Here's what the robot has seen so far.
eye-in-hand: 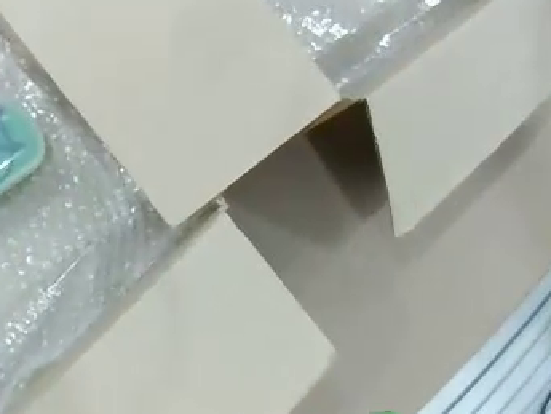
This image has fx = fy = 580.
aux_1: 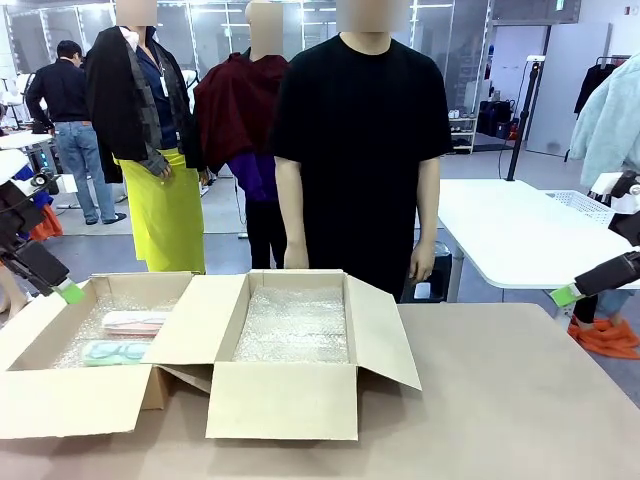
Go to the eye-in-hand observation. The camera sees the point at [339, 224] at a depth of 45 cm.
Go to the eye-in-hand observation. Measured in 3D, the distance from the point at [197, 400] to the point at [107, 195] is 17 cm.
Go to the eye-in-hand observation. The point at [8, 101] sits 38 cm from the camera.
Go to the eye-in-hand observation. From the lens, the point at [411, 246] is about 47 cm away.
